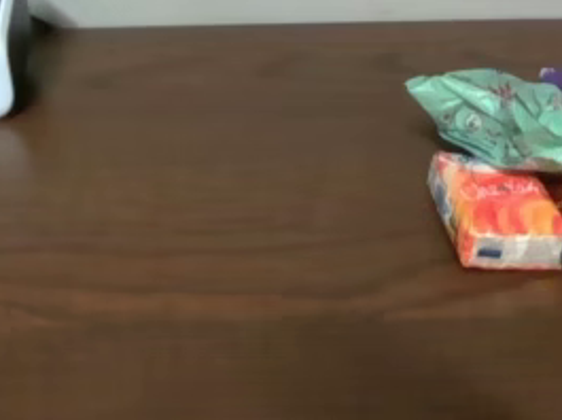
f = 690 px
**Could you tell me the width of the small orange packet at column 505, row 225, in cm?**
About 5.8cm

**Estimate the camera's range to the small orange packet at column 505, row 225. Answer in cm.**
About 33.5cm

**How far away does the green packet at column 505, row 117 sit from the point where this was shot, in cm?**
About 37.6cm

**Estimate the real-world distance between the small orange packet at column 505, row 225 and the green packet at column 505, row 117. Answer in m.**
About 0.069m

